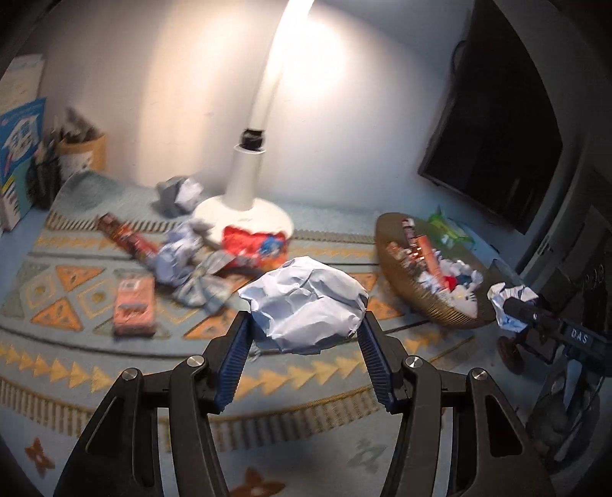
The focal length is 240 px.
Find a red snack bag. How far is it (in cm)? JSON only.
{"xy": [262, 250], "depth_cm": 27.2}
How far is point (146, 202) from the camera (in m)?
0.338
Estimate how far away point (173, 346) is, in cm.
18.4
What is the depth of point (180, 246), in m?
0.213
